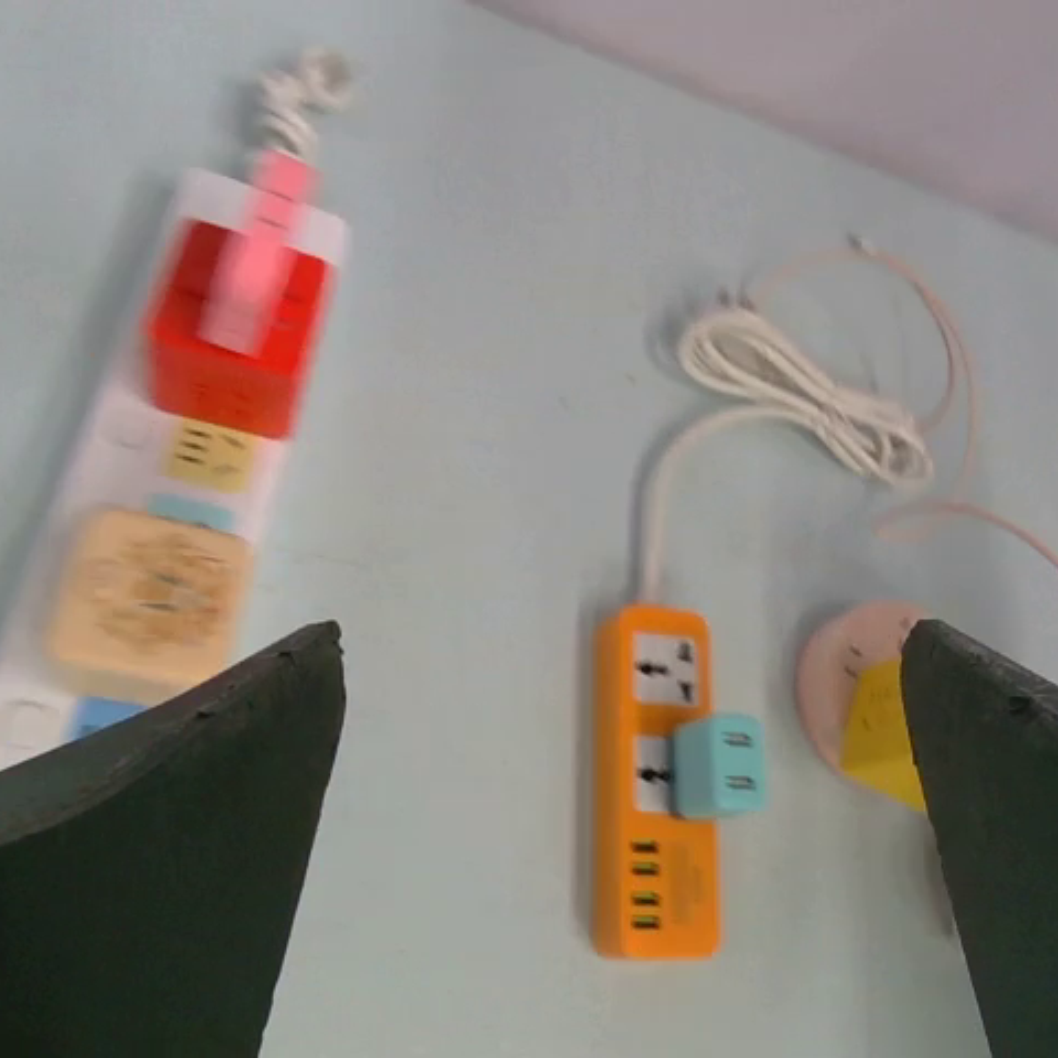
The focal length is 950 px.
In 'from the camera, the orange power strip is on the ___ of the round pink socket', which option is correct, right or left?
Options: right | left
left
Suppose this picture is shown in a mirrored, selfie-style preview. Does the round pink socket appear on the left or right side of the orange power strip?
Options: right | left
left
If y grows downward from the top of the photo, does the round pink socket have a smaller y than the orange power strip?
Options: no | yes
yes
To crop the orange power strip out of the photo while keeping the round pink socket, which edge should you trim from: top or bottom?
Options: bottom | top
bottom
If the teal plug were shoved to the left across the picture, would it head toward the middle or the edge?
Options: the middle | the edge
the middle
